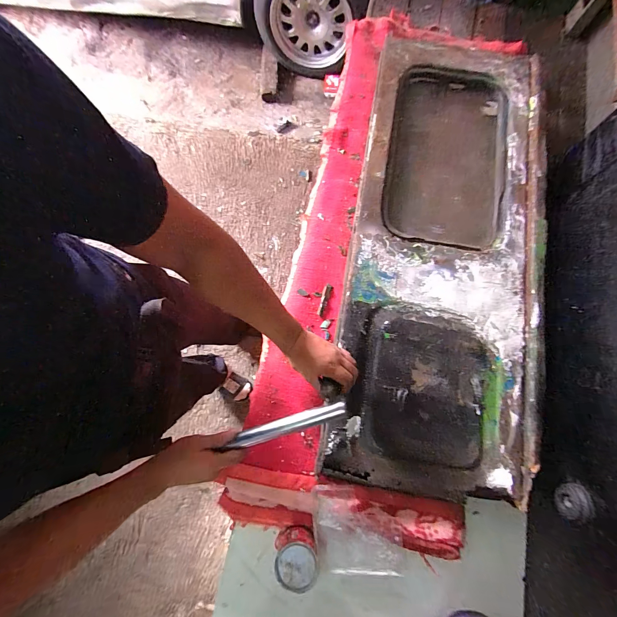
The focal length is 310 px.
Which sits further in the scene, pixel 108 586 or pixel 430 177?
pixel 108 586

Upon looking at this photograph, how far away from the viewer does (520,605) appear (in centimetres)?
55.0

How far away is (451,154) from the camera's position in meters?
0.701

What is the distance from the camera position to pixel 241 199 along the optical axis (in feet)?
4.733

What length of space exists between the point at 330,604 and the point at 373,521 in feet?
0.600

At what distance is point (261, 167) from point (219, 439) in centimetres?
135.2

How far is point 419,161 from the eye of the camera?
0.697m

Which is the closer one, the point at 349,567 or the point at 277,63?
the point at 349,567

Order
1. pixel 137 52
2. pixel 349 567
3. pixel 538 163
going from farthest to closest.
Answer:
pixel 137 52
pixel 538 163
pixel 349 567

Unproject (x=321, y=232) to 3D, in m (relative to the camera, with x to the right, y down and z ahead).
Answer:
(0.031, -0.174, 0.702)

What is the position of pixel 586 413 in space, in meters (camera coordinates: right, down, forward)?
(0.458, 0.173, 0.503)

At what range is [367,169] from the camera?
68.0 cm

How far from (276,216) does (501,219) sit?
0.991m

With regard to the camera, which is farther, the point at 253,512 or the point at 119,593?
the point at 119,593

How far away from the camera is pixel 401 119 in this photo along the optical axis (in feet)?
2.284

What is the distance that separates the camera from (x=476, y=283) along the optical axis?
0.614m

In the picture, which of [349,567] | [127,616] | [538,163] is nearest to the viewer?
[349,567]

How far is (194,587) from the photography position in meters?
1.098

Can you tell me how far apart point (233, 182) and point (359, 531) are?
56.07 inches

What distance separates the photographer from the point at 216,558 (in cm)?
112.2

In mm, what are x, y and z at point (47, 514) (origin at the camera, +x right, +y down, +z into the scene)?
(-318, 251, 373)

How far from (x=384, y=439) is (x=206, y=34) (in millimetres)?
2129

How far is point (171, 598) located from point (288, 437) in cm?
102.4
